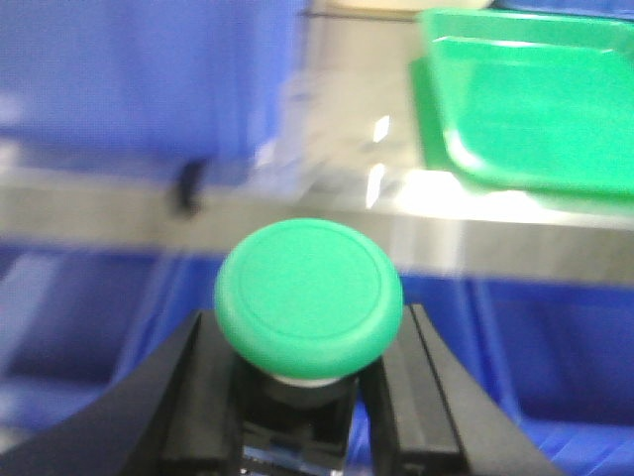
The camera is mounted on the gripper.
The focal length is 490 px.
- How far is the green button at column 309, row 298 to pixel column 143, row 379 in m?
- About 0.031 m
